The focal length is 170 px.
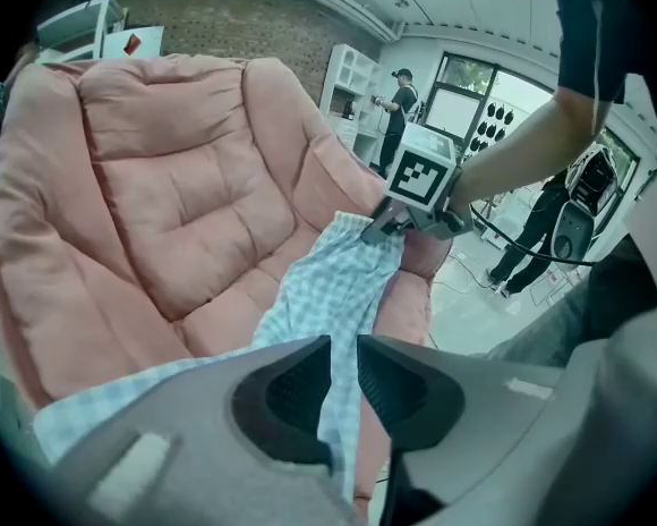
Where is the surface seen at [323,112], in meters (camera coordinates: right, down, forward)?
(-0.126, -2.459, 2.239)

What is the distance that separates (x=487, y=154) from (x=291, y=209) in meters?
0.42

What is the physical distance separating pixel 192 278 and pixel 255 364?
0.28m

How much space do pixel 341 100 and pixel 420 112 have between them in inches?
57.97

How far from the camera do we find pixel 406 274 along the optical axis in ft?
1.22

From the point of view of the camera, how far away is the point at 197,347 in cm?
20.8

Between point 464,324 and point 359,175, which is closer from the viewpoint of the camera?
point 359,175

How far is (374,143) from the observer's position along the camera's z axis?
2788 mm

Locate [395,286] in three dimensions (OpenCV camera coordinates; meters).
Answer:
(0.148, 0.053, 0.360)

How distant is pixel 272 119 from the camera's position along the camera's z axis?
13.51 inches

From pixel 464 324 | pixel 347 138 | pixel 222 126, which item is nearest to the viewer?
pixel 222 126

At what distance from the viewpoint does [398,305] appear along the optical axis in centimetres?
34.0

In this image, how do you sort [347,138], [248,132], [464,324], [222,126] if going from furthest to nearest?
[347,138], [464,324], [248,132], [222,126]

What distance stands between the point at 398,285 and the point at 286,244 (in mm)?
286

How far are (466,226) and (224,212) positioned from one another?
0.47 metres

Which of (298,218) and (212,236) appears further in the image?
(298,218)

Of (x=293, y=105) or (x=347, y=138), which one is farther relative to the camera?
(x=347, y=138)

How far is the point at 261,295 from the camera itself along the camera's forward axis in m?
0.34

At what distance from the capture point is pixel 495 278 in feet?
4.02

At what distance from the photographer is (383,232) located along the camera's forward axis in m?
0.27

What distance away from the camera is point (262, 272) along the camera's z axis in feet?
1.27

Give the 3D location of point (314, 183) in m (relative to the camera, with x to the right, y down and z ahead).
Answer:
(-0.037, -0.195, 0.394)

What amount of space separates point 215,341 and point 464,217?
42.6 centimetres
